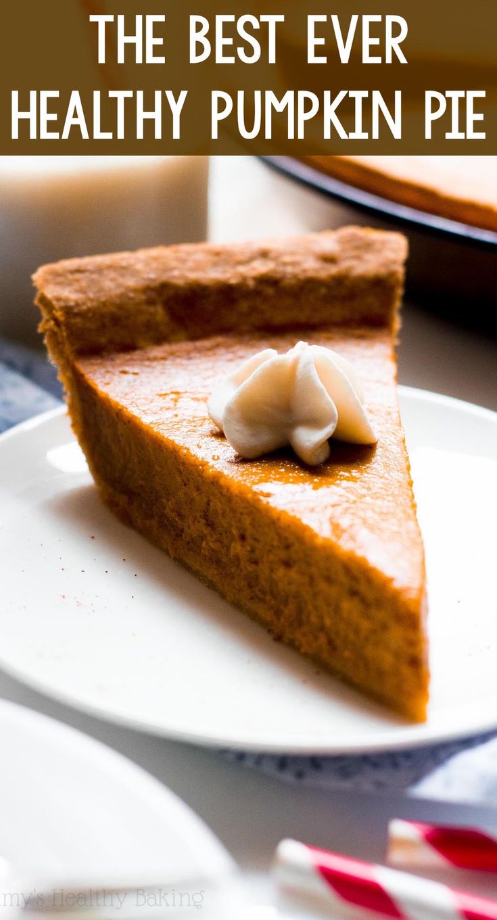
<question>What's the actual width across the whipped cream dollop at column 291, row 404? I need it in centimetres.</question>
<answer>About 3.2 cm, judging by the image.</answer>
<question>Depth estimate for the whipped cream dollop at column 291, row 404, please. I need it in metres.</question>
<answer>It's about 0.323 m away.</answer>
